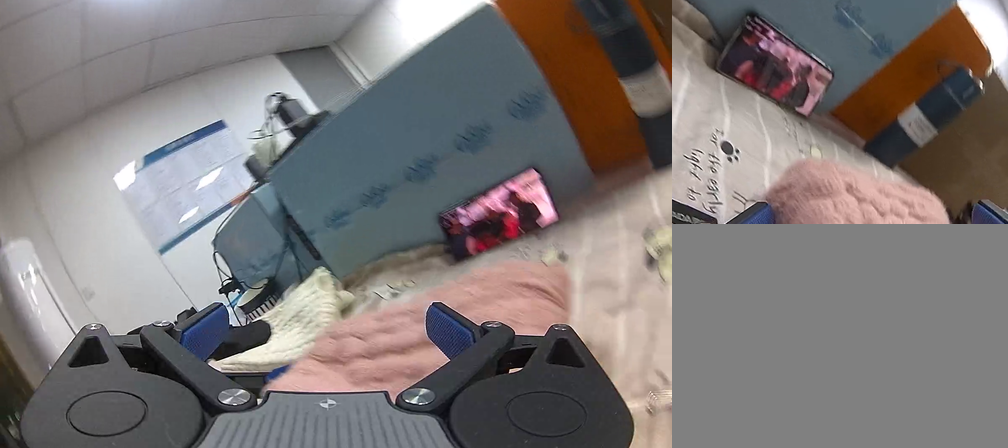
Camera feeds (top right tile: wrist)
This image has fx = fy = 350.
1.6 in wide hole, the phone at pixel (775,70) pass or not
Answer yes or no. No.
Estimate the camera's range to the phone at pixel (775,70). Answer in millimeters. 387 mm.
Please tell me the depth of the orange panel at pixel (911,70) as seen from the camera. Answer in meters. 0.570 m.
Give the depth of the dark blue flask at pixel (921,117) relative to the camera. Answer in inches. 22.1 in.
